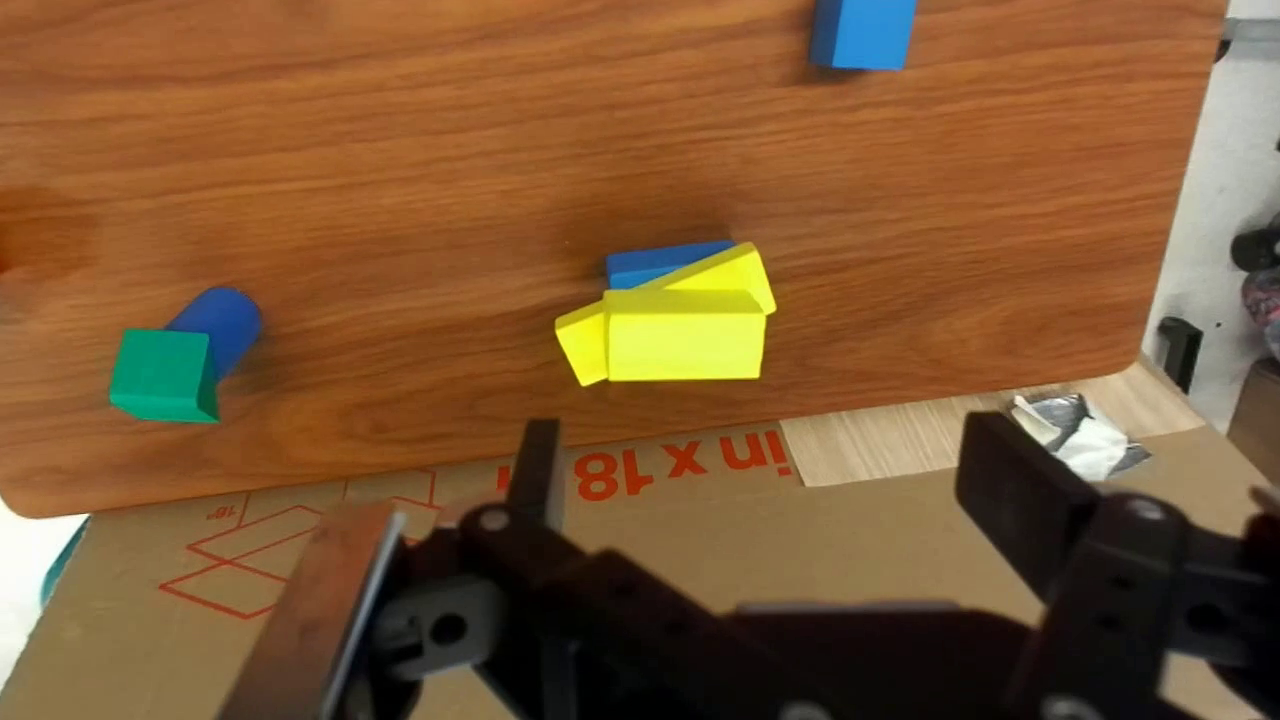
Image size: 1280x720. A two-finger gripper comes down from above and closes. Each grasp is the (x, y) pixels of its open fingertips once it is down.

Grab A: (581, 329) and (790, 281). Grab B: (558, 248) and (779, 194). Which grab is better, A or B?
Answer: A

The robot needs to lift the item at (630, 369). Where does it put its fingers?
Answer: [[590, 290], [772, 330]]

